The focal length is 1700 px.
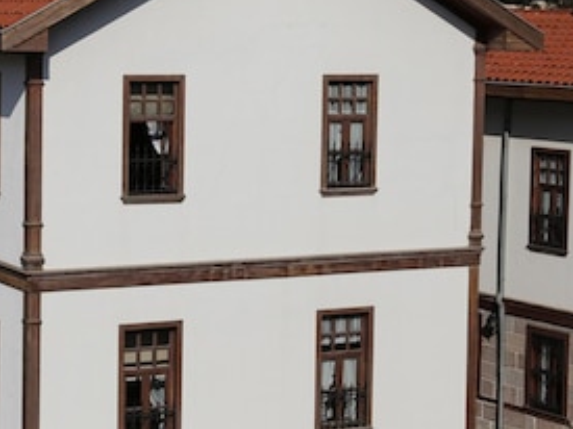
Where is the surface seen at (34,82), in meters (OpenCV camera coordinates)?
(-2.81, -1.47, 18.74)

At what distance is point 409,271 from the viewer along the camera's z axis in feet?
70.0

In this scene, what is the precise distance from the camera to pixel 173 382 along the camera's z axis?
19.9m

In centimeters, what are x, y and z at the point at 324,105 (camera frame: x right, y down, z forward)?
(46, -133, 2065)

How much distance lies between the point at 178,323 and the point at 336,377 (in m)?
2.32

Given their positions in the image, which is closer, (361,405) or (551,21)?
(361,405)

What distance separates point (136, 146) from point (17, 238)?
1.74 m

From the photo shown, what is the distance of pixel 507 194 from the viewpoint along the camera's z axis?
27.8 meters

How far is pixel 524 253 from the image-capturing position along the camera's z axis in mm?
27529

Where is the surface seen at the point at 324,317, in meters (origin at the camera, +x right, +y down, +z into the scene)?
(0.45, 1.26, 20.83)

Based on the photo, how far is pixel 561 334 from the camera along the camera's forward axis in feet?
88.6

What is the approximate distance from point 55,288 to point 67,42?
9.11 feet

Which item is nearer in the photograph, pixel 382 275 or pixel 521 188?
pixel 382 275

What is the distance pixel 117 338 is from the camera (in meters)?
19.6

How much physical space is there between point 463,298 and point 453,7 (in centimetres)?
369

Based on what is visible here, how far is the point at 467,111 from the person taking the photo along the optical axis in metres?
21.7

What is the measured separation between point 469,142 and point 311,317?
314cm

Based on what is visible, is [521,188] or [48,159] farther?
[521,188]

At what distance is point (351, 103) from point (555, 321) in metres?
7.67

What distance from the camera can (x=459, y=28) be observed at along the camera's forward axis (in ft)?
70.8

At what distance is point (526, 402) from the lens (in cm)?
2769
